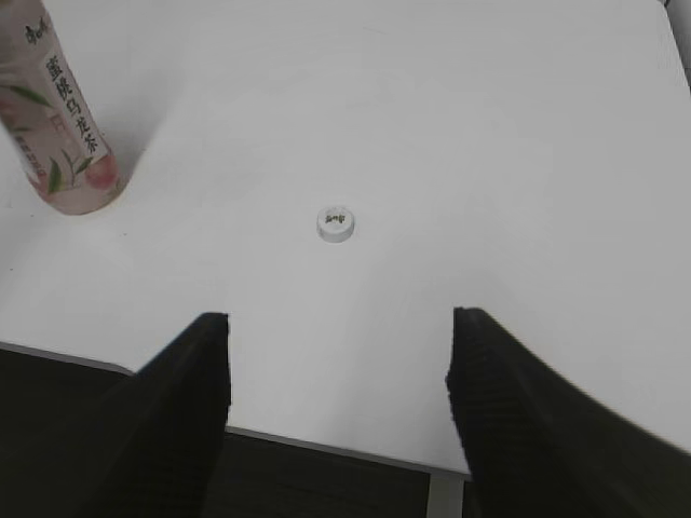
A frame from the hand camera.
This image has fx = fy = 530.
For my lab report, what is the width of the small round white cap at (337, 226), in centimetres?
3.0 centimetres

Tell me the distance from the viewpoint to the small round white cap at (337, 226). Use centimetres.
41.8 centimetres

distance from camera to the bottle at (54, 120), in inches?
14.5 inches

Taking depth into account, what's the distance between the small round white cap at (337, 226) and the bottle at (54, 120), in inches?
8.4 inches

